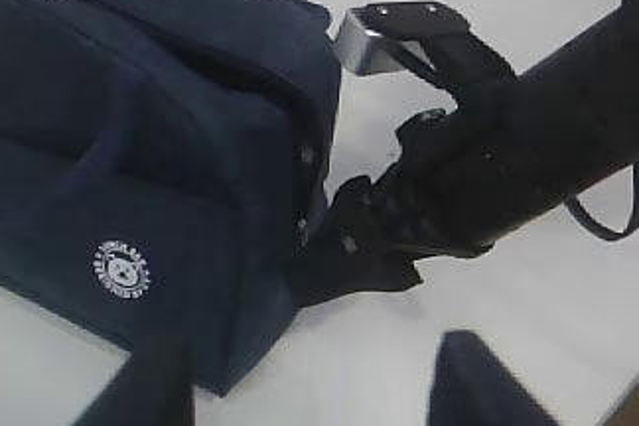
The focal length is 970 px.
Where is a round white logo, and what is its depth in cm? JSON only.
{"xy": [119, 265], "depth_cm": 48.5}
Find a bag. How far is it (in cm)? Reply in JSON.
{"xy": [127, 107], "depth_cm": 43.0}
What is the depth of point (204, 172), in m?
0.434
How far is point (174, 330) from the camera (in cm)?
49.3
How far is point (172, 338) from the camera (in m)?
0.496
